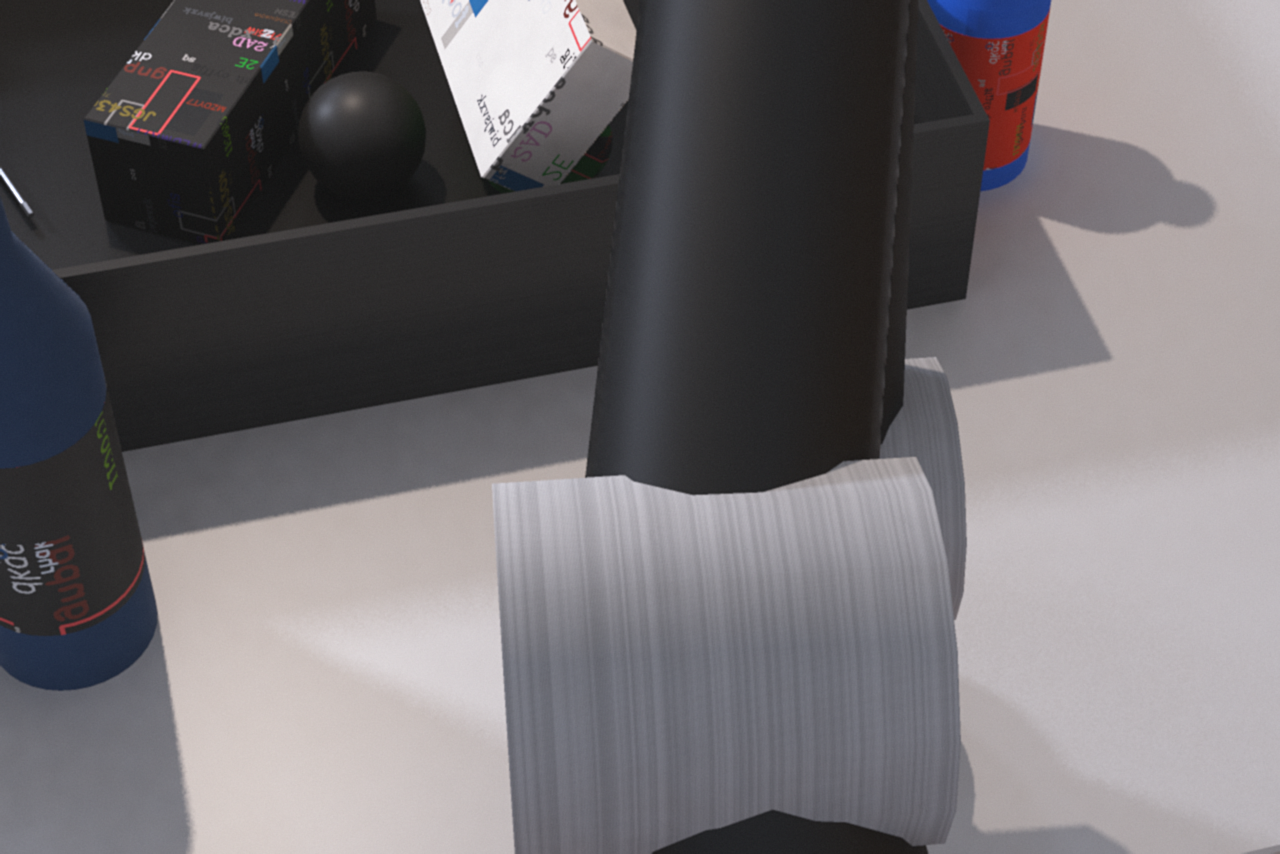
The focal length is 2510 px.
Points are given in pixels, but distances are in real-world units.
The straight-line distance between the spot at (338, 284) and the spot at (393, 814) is 25 cm.
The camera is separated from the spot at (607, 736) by 62 cm.
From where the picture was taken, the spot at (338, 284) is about 117 cm away.
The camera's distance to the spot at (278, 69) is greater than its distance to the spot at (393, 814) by 24 cm.
